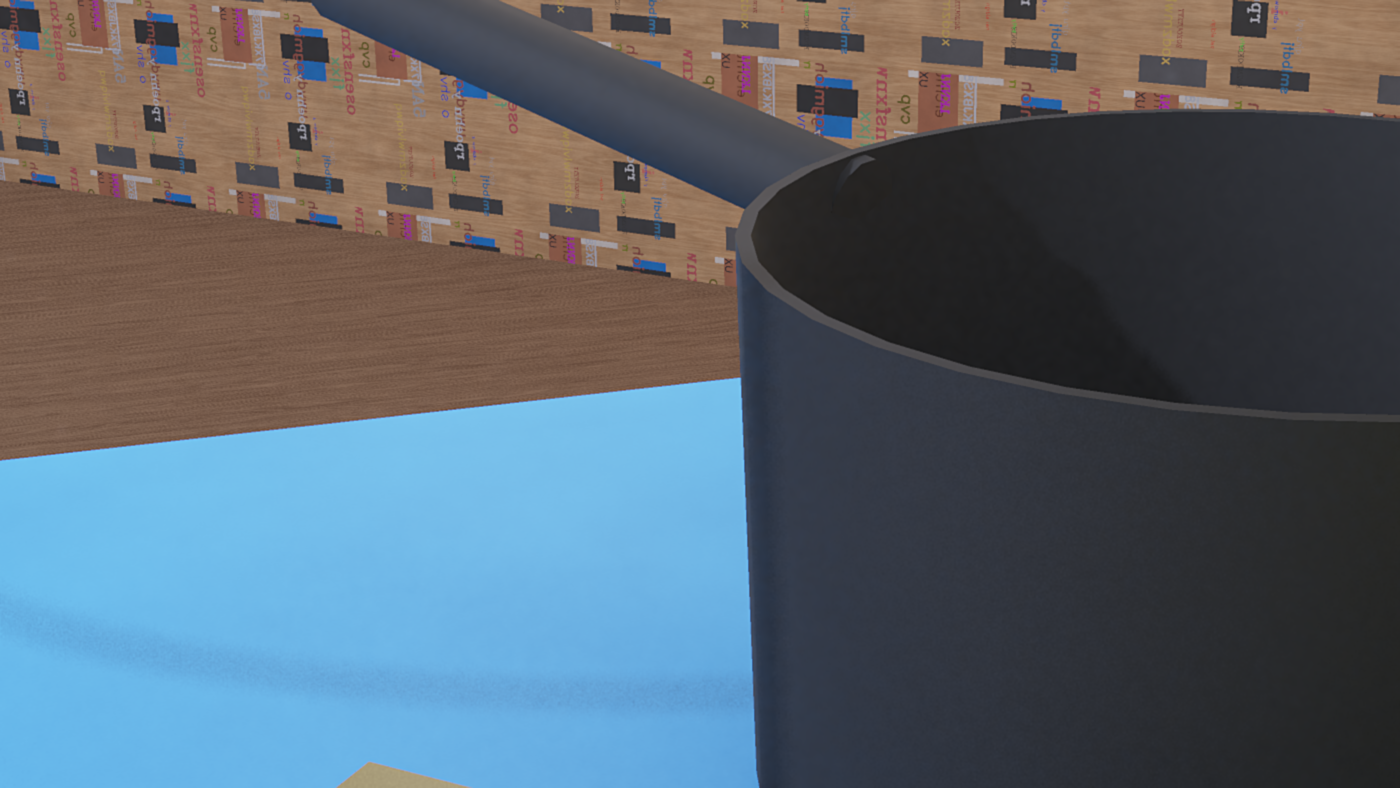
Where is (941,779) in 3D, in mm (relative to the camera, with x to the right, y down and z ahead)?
(41, 65, 377)

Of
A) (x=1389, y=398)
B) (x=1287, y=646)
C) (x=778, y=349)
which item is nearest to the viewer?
(x=1287, y=646)

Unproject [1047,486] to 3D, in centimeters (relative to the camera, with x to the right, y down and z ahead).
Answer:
(5.4, 1.4, 34.5)

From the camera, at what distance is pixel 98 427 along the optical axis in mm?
2669

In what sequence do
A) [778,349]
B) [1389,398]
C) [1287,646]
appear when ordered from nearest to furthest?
[1287,646]
[778,349]
[1389,398]

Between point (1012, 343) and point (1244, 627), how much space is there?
186mm

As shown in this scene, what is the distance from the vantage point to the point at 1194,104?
8.998ft

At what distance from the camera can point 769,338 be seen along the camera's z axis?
0.39m

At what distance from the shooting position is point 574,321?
3.01 meters

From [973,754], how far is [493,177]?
9.710 ft

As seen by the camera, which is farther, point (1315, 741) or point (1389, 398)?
point (1389, 398)

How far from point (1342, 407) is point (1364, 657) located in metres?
0.19

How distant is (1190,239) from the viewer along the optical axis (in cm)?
51.8

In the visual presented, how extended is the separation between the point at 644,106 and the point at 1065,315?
0.11 meters

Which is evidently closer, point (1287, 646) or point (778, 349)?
point (1287, 646)

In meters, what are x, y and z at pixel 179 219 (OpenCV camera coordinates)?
(-0.823, -0.276, 3.526)

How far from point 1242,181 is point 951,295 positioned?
72mm

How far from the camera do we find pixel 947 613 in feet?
1.20

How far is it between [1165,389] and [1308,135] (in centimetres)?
6.8

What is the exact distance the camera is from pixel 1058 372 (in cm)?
52.6

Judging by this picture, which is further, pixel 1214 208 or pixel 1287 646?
pixel 1214 208

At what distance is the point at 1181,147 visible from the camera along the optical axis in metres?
0.51

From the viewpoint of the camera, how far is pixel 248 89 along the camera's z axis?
345.6 cm
